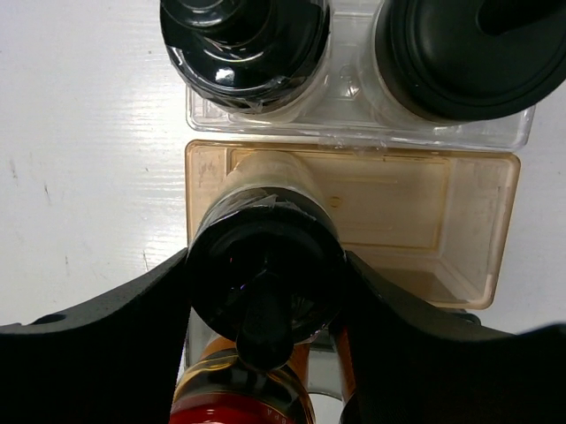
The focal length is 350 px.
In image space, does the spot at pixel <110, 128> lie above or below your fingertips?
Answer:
above
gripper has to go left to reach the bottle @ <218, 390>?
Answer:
yes
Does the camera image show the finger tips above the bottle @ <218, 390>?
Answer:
yes
